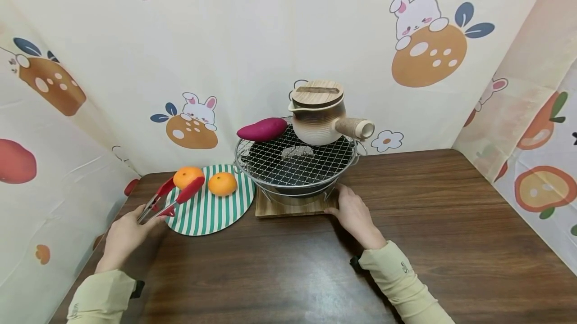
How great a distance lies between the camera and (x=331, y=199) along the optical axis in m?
0.513

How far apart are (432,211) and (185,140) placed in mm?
658

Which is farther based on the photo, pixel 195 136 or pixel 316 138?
pixel 195 136

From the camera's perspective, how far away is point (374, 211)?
51.2cm

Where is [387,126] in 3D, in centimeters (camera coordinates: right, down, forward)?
(27.1, -10.9, 57.6)

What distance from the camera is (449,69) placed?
0.437 m

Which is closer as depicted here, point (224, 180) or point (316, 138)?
point (316, 138)

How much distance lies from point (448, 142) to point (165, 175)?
0.903 m

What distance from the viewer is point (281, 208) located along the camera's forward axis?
1.667ft

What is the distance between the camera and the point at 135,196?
0.626m

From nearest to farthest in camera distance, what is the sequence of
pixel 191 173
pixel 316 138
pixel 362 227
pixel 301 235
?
1. pixel 362 227
2. pixel 316 138
3. pixel 301 235
4. pixel 191 173

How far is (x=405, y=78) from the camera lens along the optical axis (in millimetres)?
460

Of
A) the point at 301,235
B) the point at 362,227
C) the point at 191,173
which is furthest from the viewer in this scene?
the point at 191,173

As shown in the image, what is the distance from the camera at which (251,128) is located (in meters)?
0.455

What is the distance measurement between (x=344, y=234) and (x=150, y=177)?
62.1cm

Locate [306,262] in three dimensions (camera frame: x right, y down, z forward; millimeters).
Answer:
(38, 236, 443)

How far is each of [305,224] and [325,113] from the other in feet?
0.956

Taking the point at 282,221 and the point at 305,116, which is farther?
the point at 282,221

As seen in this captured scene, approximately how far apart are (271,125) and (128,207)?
1.602 ft

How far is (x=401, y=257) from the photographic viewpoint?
0.349m

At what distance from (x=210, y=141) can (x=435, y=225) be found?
1.941ft

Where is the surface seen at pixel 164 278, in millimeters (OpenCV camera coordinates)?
(-262, 272, 442)

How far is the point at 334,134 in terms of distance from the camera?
0.412 m
